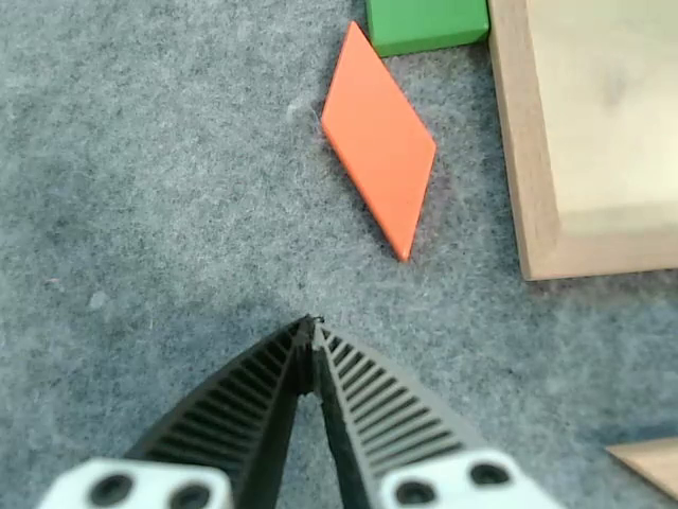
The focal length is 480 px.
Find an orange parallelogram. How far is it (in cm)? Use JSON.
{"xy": [380, 154], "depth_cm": 13.5}
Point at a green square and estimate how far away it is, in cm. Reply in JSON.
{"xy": [424, 21], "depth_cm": 14.2}
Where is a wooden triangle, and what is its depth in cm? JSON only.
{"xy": [652, 461], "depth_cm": 11.4}
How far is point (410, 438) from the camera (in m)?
0.081
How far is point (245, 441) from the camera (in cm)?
8.4
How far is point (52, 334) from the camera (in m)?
0.153
